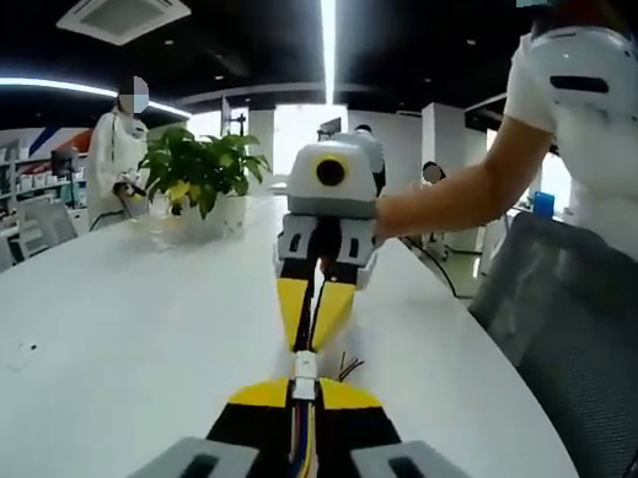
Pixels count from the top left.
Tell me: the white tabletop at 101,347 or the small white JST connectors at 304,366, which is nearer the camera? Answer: small white JST connectors
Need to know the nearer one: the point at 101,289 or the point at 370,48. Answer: point at 101,289
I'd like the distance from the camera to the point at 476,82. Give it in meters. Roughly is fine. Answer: 3.38
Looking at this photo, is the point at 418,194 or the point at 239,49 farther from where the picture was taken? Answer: point at 239,49
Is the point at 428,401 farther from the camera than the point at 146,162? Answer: No.
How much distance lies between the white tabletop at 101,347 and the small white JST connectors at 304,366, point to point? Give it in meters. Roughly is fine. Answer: 0.27
